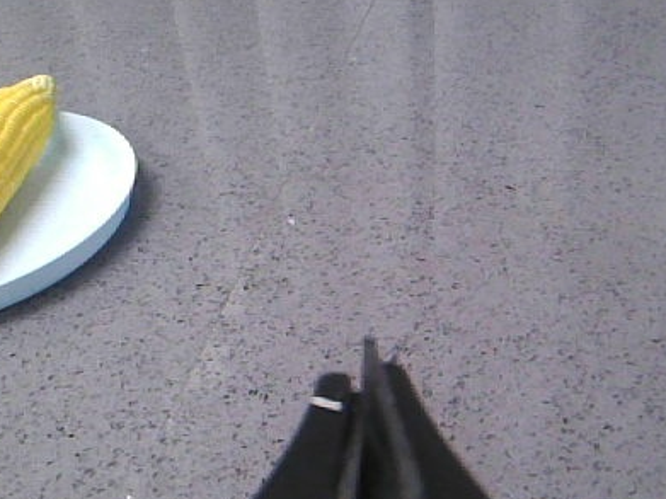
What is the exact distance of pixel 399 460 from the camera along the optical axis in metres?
0.088

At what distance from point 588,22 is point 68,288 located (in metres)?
0.421

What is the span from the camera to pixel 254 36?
24.89 inches

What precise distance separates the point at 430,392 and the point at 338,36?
1.193 feet

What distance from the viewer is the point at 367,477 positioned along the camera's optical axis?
9.1 centimetres

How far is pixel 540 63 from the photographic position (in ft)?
1.841

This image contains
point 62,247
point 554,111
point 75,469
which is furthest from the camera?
point 554,111

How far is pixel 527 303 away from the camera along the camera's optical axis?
14.51 inches

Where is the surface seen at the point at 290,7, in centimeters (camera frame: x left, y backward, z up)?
(3.5, -67.6, 19.7)

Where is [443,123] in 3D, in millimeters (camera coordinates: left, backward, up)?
(-67, -503, 76)

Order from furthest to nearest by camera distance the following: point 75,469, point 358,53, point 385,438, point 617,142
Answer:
1. point 358,53
2. point 617,142
3. point 75,469
4. point 385,438

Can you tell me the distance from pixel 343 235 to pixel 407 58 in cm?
21.3

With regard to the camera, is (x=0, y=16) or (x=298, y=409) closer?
(x=298, y=409)

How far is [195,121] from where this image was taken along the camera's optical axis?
527 mm

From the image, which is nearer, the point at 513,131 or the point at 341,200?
the point at 341,200

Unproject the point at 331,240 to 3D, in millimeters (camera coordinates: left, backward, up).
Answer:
(1, -416, 4)

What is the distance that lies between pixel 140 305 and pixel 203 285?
30 millimetres

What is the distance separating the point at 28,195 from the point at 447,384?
0.263m

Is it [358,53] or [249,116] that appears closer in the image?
[249,116]

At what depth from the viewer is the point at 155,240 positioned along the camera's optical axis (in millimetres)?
427

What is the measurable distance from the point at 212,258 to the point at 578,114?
9.51 inches

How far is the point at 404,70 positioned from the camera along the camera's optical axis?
568mm

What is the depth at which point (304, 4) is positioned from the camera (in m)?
0.682
